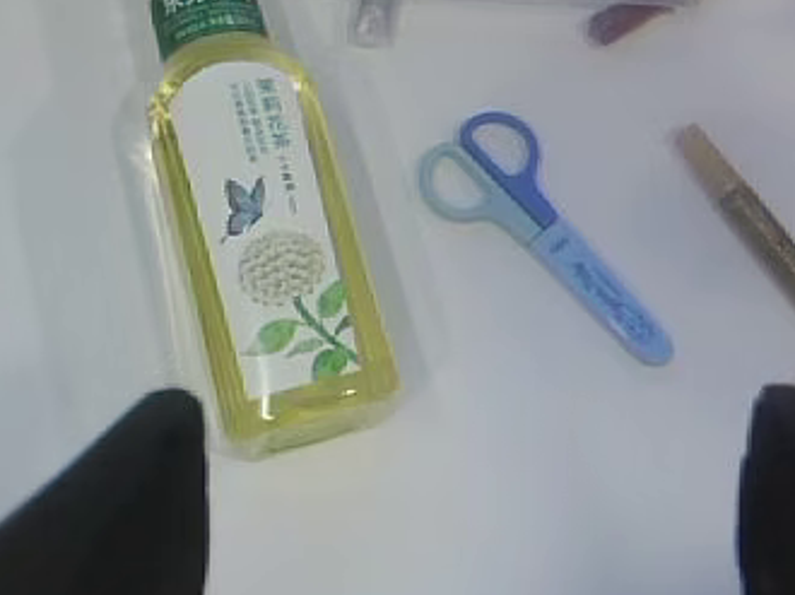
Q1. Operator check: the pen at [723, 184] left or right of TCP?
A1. Right.

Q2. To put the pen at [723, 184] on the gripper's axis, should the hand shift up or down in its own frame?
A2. To aim directly at the pen at [723, 184], the end effector must shift, in its own frame, down.

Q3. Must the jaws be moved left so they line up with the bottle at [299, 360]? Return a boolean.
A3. True

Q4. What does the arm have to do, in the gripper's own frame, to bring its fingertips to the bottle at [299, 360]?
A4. It's 5.2cm left, 12.2cm down and 22.7cm forward in the gripper's frame.

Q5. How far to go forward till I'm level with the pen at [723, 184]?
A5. 34.1cm along the approach axis.

